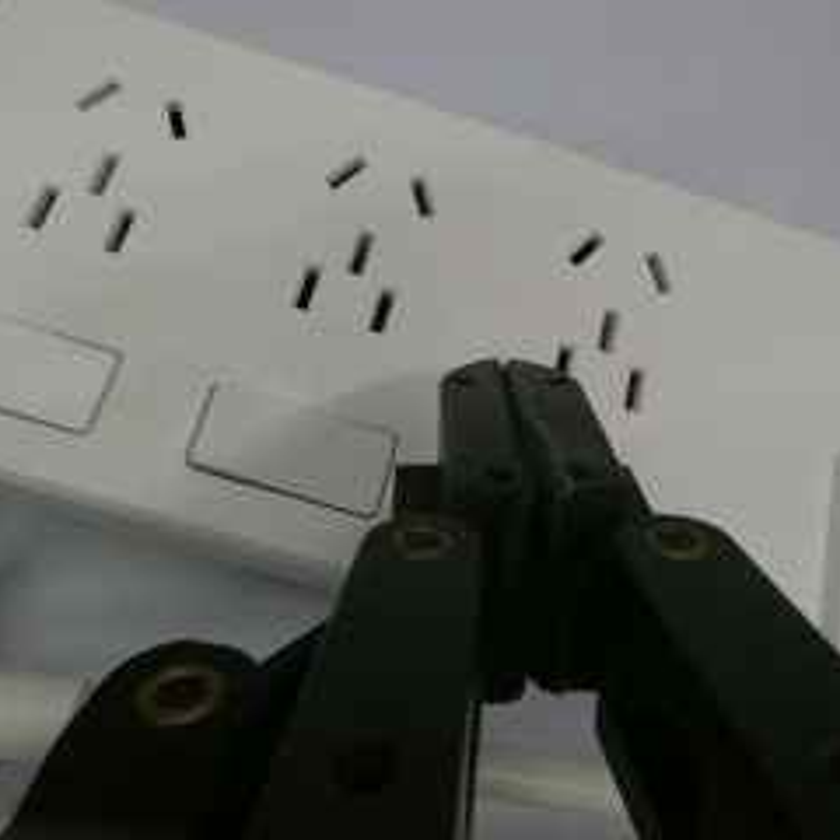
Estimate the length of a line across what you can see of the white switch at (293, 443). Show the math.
Physical span: about 1.3 cm
Opposite edges: (279, 492), (304, 409)
Apparent span = sqrt((304 - 279)^2 + (492 - 409)^2) = 87 px
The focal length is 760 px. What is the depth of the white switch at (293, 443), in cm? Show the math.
Depth = focal length * physical span / apparent span = 760 * 1.3 / 87 = 11.4 cm
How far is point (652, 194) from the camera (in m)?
0.140
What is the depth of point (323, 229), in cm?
12.7
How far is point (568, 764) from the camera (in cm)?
10.8
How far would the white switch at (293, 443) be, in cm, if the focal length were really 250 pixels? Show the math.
Depth = focal length * physical span / apparent span = 250 * 1.3 / 87 = 3.7 cm
